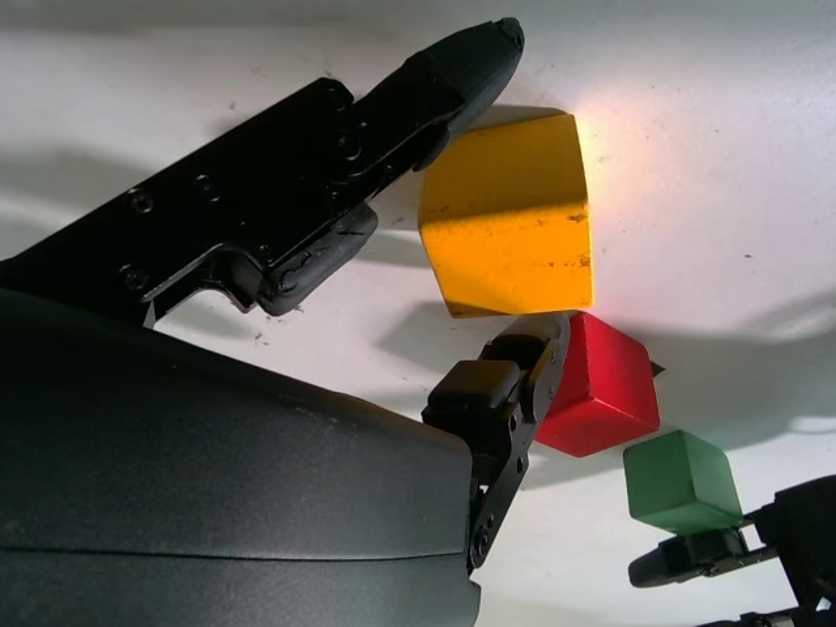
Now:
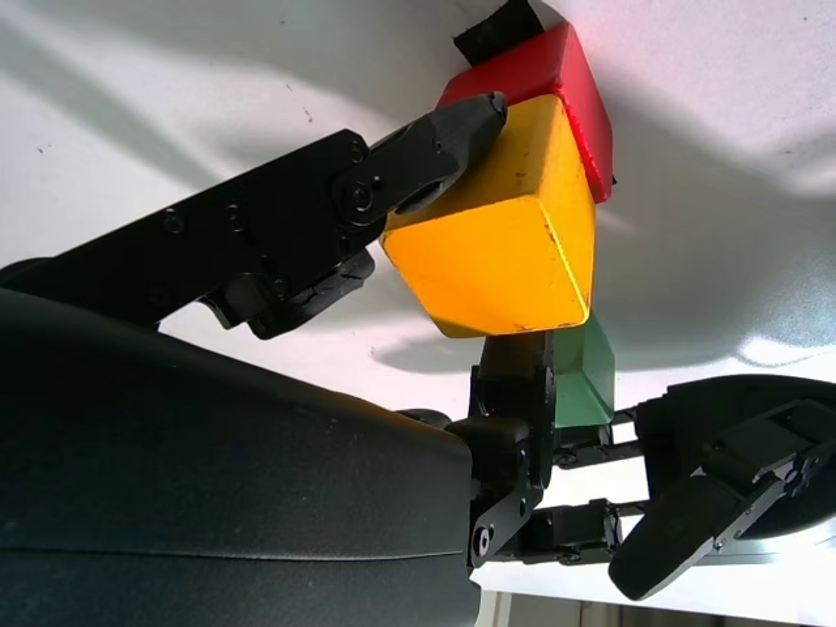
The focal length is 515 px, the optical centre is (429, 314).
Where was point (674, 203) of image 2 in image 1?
[714, 370]
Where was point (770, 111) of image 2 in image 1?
[755, 313]
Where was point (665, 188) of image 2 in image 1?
[701, 366]
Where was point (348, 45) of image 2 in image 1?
[430, 359]
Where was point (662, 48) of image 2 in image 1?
[652, 307]
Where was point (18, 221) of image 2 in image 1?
hidden
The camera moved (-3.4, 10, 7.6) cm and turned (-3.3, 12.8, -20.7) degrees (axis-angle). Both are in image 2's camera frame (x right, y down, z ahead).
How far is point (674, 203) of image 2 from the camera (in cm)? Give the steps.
In image 1: (714, 370)
Lens distortion: small
With the camera's turn undone = (714, 370) rotated by (3.3, -12.8, 20.7) degrees = (550, 406)
Parallax in y = 406 - 203 = 203 px
Pixels from centre = 406 - 314 = 92 px
Depth = (focal length × move down - pixels from centre × move ahead) / parallax = (515 × 10 - 92 × 7.6) / 203 = (5150 - 699.2) / 203 = 4450.8 / 203 = 21.9 cm
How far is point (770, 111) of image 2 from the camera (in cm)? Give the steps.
In image 1: (755, 313)
Lens distortion: small
With the camera's turn undone = (755, 313) rotated by (3.3, -12.8, 20.7) degrees = (600, 369)
Parallax in y = 369 - 111 = 258 px
Pixels from centre = 369 - 314 = 55 px
Depth = (focal length × move down - pixels from centre × move ahead) / parallax = (515 × 10 - 55 × 7.6) / 258 = (5150 - 418) / 258 = 4732 / 258 = 18.3 cm
